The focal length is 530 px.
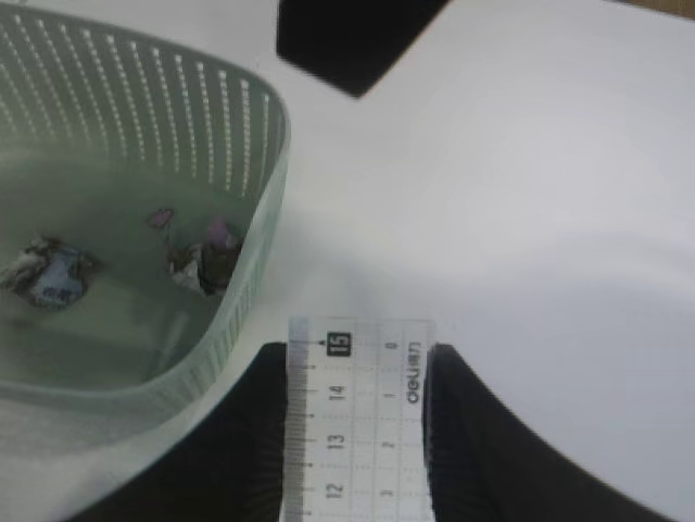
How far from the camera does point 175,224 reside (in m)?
0.30

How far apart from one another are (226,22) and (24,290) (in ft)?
0.74

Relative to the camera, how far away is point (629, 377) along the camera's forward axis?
281 mm

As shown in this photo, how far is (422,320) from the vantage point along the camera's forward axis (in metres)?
0.29

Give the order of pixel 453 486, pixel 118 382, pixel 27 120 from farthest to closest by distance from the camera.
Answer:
pixel 27 120 > pixel 118 382 > pixel 453 486

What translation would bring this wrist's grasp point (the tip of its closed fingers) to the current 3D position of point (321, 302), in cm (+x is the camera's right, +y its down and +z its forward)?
(-1.7, 0.0, 16.7)

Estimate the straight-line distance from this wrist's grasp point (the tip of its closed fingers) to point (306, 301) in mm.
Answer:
169

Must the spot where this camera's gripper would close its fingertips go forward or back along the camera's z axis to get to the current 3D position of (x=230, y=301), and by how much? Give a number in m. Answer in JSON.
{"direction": "forward", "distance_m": 0.071}

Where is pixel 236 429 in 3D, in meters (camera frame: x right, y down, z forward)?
(-0.017, 0.029, 0.083)

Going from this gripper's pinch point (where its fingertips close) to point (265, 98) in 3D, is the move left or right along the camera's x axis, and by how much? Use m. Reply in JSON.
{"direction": "left", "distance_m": 0.039}

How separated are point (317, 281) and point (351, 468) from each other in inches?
7.29

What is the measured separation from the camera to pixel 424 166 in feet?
1.10

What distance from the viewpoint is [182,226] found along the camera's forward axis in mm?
297

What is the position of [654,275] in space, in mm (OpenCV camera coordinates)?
(176, 19, 311)

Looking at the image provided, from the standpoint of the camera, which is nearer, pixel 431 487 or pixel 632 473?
pixel 431 487

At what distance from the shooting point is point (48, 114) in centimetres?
30.0

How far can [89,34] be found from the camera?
250 millimetres

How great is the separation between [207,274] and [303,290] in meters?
0.05

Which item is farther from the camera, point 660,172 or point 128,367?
point 660,172

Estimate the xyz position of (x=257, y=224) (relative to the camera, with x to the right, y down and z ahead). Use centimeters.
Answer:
(-3.4, -0.7, 20.1)

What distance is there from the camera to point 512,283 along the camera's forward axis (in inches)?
11.87

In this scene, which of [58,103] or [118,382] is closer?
[118,382]

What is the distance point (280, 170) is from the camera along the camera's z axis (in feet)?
0.70

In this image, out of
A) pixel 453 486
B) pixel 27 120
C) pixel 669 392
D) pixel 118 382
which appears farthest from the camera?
pixel 27 120

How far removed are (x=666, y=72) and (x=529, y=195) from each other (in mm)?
164

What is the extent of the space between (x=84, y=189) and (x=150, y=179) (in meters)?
0.04

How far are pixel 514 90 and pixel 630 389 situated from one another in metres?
0.20
